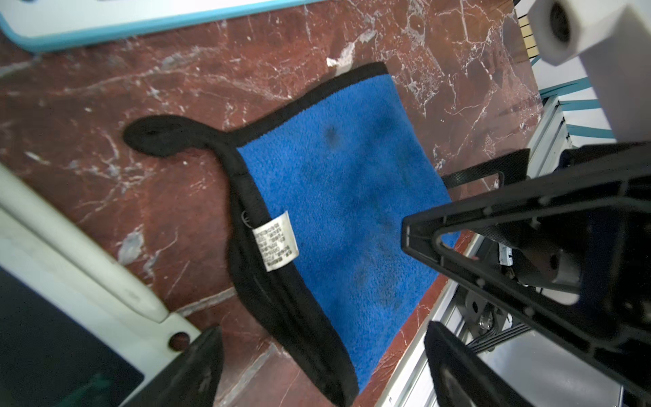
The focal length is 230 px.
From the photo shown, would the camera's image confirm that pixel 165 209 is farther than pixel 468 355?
Yes

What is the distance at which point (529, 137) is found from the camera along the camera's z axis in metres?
0.328

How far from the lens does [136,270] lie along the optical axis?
9.8 centimetres

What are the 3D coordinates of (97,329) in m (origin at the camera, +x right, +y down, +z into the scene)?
(-0.087, 0.045, 0.087)

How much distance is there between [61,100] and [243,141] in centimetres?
6.8

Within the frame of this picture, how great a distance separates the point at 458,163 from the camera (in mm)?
229

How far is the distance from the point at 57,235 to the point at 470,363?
0.147 metres

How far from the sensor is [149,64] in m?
0.104

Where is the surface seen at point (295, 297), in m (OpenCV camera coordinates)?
(-0.015, 0.045, 0.115)

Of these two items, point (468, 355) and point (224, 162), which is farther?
point (224, 162)

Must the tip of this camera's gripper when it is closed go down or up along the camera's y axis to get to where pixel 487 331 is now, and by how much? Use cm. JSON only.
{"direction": "down", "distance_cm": 5.9}

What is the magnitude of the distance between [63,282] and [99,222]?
0.022 m

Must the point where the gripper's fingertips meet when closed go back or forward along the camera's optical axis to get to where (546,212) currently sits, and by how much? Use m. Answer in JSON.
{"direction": "back", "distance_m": 0.023}

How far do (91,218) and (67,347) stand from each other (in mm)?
44

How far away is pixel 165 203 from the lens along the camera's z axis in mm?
104

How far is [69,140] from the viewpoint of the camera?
0.089m

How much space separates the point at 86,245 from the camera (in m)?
0.087

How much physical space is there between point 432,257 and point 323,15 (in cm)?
15.9

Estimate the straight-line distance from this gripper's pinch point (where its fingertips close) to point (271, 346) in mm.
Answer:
48

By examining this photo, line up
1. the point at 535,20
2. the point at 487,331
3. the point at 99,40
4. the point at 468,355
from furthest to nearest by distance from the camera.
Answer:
the point at 487,331
the point at 535,20
the point at 99,40
the point at 468,355

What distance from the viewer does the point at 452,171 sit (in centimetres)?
22.3

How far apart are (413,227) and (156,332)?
116 mm

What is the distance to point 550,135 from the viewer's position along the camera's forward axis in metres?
0.370

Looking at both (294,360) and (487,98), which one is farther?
(487,98)

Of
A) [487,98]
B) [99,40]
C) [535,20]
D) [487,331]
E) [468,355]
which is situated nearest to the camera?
[468,355]

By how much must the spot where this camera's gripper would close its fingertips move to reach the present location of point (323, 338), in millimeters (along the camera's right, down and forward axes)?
(0, 14, 21)

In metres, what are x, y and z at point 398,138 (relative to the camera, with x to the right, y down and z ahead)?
(0.055, -0.044, 0.169)
